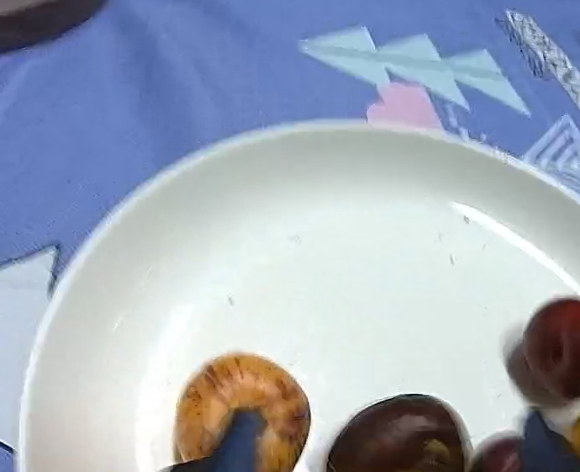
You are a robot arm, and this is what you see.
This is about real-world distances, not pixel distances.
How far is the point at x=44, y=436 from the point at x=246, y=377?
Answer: My estimate is 2.4 in.
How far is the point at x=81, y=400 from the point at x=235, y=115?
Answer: My estimate is 7.0 in.
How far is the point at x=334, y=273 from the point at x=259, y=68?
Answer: My estimate is 6.5 in.
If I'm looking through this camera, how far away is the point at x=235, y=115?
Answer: The depth is 10.9 in.
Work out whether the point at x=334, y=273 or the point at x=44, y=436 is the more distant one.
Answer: The point at x=334, y=273 is the more distant one.
